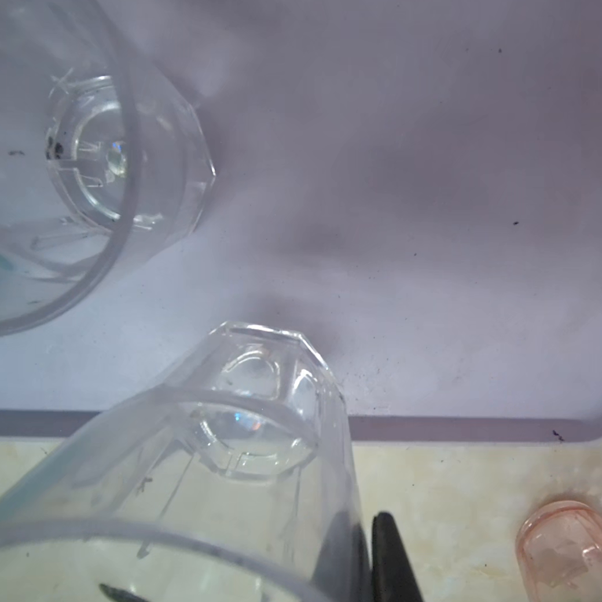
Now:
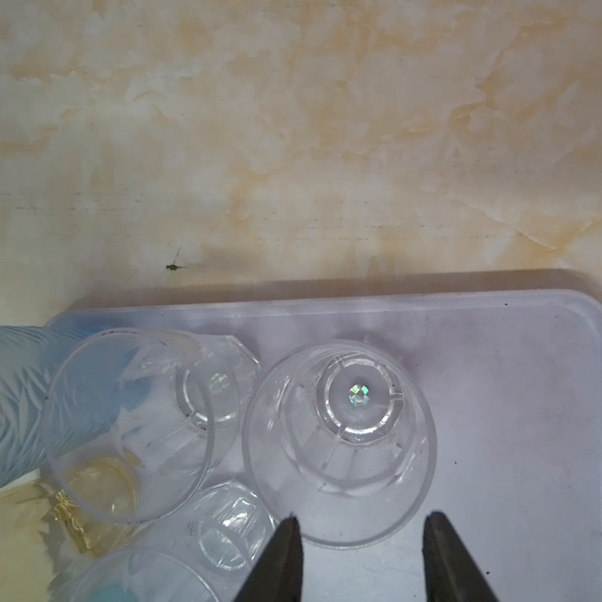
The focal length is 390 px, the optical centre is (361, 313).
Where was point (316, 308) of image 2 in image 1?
out of view
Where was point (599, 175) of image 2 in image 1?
out of view
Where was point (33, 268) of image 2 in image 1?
out of view
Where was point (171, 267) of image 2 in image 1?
out of view
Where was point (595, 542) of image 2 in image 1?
out of view
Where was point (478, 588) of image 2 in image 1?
on the gripper
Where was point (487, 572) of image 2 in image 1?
[516, 224]
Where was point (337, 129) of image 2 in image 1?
out of view
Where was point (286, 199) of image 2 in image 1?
out of view
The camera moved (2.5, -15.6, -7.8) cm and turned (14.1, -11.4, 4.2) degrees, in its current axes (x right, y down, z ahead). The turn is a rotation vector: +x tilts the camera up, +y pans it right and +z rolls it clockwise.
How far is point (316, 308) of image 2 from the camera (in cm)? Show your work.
Same point in image 1: out of view, so can't triangulate
Depth by eye ≈ 25.3 cm
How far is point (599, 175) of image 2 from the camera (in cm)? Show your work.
Same point in image 1: out of view, so can't triangulate
Depth by eye ≈ 23.8 cm
